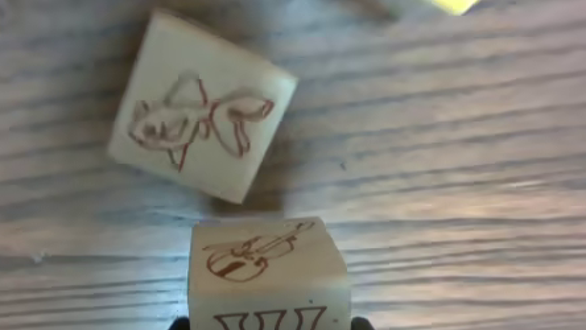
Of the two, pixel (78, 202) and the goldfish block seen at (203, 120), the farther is pixel (78, 202).
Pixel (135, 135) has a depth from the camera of 3.4 in.
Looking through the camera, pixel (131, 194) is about 4.7 in away.
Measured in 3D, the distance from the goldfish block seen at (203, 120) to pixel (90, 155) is 1.8 in.
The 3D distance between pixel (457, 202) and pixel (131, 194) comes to 3.9 in.
